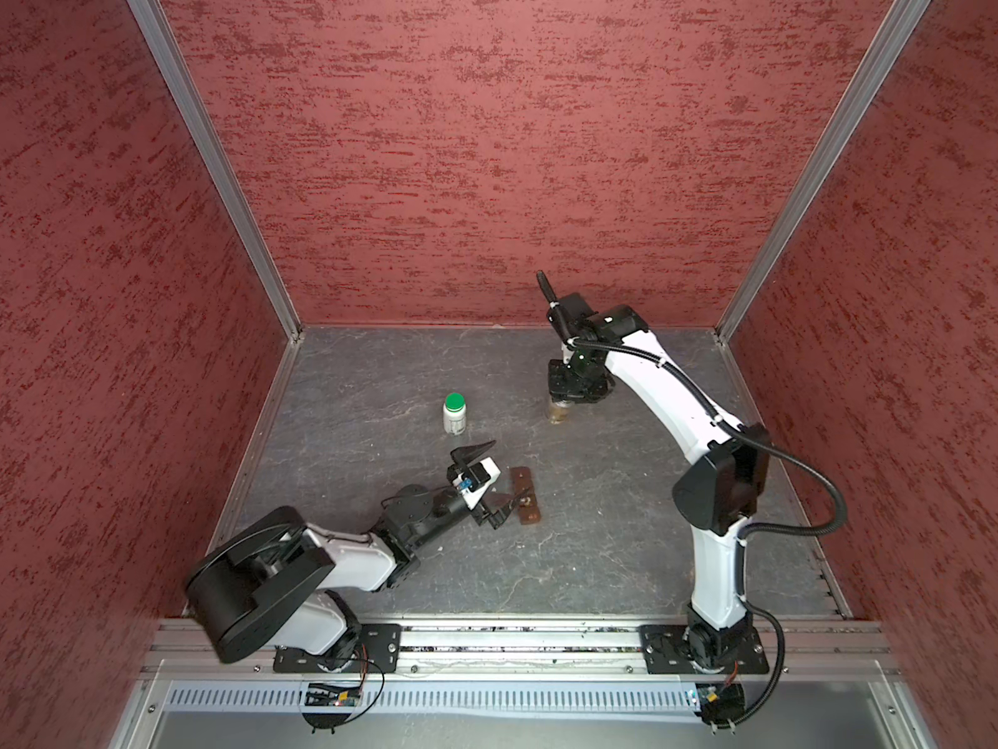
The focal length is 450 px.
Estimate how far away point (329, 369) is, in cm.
115.8
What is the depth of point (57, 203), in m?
0.590
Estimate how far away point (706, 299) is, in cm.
119.5
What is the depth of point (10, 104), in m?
0.533
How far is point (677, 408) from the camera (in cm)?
55.0
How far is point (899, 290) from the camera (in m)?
0.741
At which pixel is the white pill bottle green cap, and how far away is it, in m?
(455, 407), 0.957 m
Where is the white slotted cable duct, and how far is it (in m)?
(244, 698), 0.723 m
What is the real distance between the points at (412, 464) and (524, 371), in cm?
36.9
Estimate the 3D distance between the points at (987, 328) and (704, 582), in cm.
51.2
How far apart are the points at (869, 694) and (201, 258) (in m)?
1.405
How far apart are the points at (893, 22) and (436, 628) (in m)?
1.248
